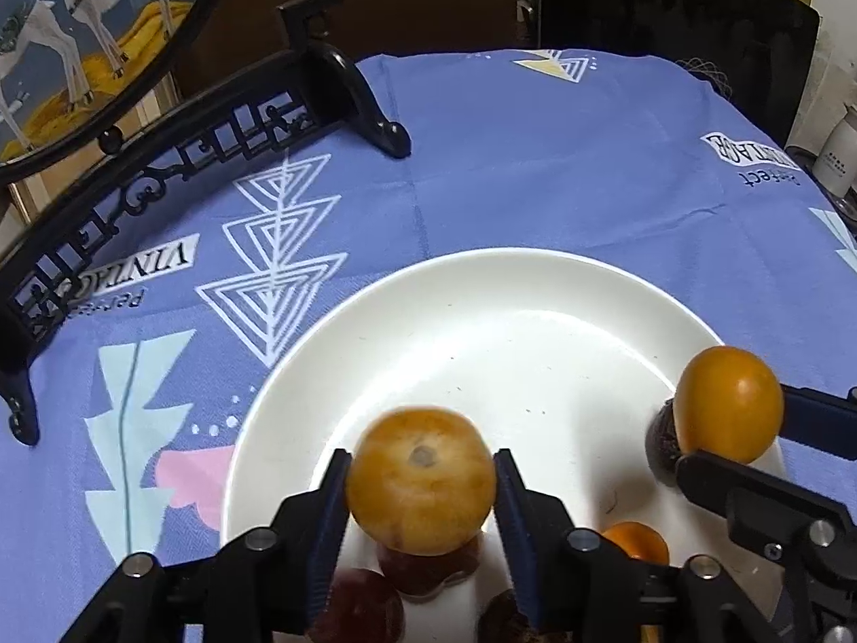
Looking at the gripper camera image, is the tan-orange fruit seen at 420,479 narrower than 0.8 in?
nope
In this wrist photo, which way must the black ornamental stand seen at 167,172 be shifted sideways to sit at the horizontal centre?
right
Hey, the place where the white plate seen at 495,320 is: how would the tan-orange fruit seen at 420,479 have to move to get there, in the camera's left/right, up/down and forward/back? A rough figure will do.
1 in to the right / 2 in up / 4 in forward
